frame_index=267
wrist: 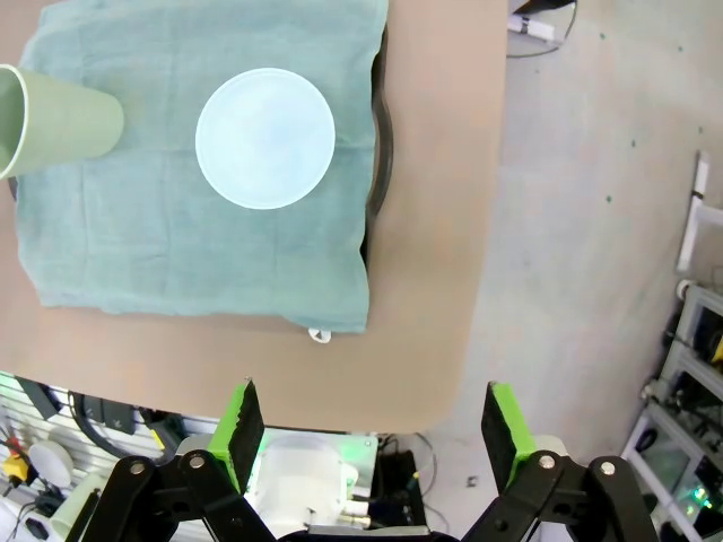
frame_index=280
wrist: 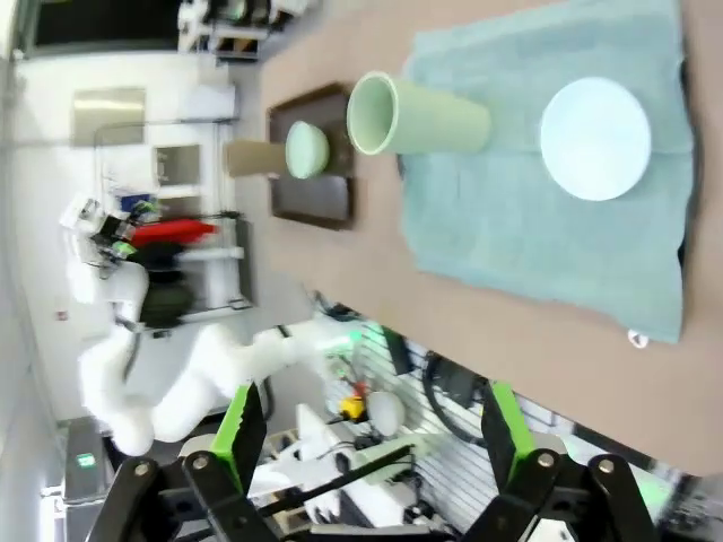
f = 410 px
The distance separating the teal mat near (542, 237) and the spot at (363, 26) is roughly 50.3 cm.
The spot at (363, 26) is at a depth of 64.1 cm.
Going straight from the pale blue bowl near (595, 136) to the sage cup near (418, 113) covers 17.4 cm.
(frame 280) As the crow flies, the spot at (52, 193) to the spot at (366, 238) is 367.0 cm.
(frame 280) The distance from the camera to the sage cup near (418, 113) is 38.3 cm.
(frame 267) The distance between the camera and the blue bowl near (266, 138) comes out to 30.9 cm.
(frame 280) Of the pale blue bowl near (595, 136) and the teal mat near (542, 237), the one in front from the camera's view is the pale blue bowl.
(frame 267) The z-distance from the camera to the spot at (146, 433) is 62.8 cm.
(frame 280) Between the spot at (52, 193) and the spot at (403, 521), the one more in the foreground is the spot at (403, 521).
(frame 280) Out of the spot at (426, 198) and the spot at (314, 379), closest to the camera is the spot at (426, 198).
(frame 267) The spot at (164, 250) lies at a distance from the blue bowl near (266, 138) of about 16.0 cm.
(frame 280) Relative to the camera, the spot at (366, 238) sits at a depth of 74.2 cm.
